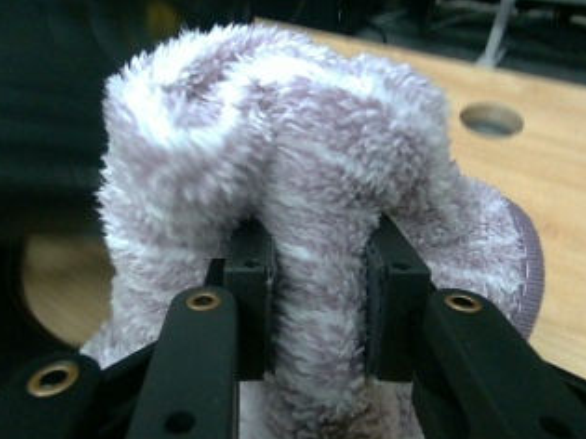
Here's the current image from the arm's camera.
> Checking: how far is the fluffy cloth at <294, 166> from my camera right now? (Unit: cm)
Approximately 8.9 centimetres.
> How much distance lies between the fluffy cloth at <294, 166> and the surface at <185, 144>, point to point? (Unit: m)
approx 0.024 metres
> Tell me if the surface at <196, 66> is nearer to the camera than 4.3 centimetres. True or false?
false
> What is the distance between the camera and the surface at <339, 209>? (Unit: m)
0.090 metres.
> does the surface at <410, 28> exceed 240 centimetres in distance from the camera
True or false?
false
